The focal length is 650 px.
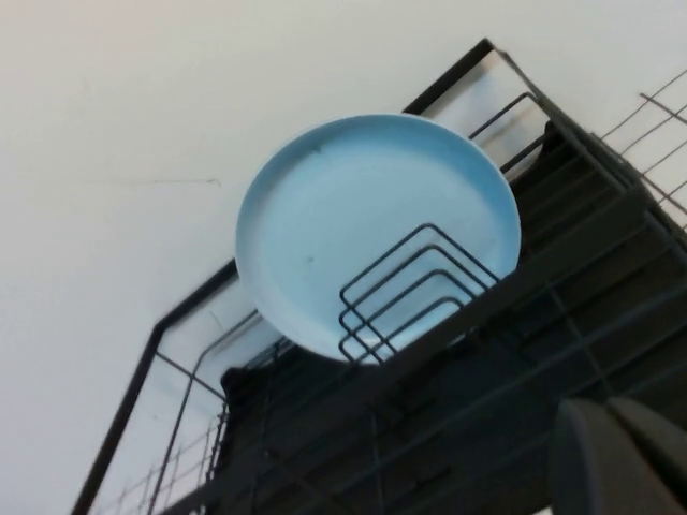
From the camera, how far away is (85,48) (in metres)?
0.567

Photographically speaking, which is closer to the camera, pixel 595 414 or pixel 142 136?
pixel 595 414

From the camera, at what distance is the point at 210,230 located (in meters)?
0.629

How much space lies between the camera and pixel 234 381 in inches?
26.67

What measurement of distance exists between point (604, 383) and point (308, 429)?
0.540ft

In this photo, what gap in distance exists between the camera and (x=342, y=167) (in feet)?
1.538

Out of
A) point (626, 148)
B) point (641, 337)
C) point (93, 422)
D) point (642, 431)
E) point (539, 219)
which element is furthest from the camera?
point (93, 422)

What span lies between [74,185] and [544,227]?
43.1 cm

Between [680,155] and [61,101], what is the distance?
1.704 feet

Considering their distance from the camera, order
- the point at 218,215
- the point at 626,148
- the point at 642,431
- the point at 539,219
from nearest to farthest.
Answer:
1. the point at 642,431
2. the point at 539,219
3. the point at 626,148
4. the point at 218,215

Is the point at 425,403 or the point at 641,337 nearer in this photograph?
the point at 641,337

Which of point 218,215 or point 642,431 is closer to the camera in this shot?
point 642,431

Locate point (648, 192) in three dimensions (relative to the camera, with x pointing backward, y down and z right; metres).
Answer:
(-0.261, -0.029, 0.125)

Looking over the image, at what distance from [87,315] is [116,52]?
0.276 meters

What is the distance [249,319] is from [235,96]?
0.736 feet

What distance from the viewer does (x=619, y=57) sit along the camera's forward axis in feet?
1.764

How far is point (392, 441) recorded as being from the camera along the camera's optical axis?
0.452m

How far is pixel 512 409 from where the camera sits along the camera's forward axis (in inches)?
16.16

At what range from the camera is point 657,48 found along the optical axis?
21.12 inches

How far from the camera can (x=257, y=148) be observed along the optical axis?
0.590 m

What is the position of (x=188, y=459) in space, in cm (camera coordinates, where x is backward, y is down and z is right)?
(-73.4, 21.9, -16.5)

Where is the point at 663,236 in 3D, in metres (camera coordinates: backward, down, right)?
(-0.396, -0.017, 0.199)

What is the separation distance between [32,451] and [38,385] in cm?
10.1
